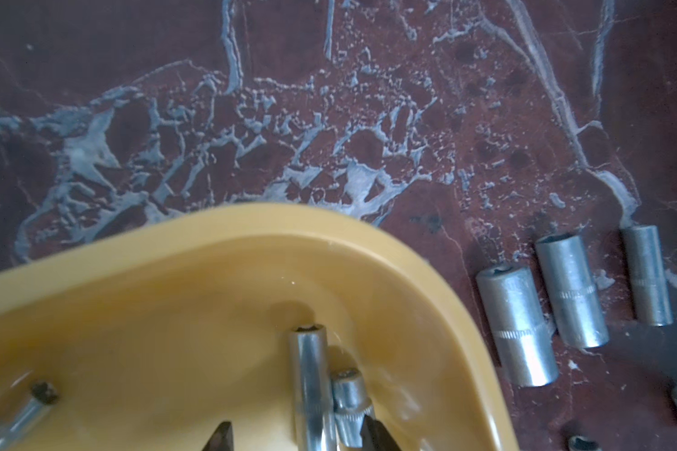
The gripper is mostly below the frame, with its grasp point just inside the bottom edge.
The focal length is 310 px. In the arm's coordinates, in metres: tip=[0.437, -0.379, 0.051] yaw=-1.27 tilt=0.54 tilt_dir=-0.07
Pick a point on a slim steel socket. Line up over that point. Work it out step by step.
Slim steel socket: at (308, 391)
Where the gripper would land: (288, 407)
Error right in the image ≈ 0.006 m
Error up in the image ≈ 0.006 m
Image right, in the arm's axes = (cos(yaw), sin(yaw)) = (cos(-1.27), sin(-1.27)) = (0.296, -0.955)
Image up, in the arm's axes = (-sin(yaw), cos(yaw)) = (0.955, 0.296)
Move = error right * image right + error up * image up = 0.006 * (0.296, -0.955) + 0.006 * (0.955, 0.296) = (0.008, -0.004) m
New position = tip + move = (0.437, -0.379) + (0.008, -0.004) = (0.445, -0.383) m
Distance to move = sqrt(0.008^2 + (-0.004)^2) = 0.009 m
Already lined up (within 0.02 m)? 0.009 < 0.02, so yes
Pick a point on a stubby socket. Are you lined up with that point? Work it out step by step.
Stubby socket: at (350, 396)
Where the gripper would land: (288, 407)
Error right in the image ≈ 0.022 m
Error up in the image ≈ 0.004 m
Image right, in the arm's axes = (cos(yaw), sin(yaw)) = (cos(-1.27), sin(-1.27)) = (0.296, -0.955)
Image up, in the arm's axes = (-sin(yaw), cos(yaw)) = (0.955, 0.296)
Move = error right * image right + error up * image up = 0.022 * (0.296, -0.955) + 0.004 * (0.955, 0.296) = (0.010, -0.020) m
New position = tip + move = (0.437, -0.379) + (0.010, -0.020) = (0.447, -0.399) m
Distance to move = sqrt(0.010^2 + (-0.020)^2) = 0.022 m
Lined up (within 0.02 m)? 0.022 >= 0.02, so no
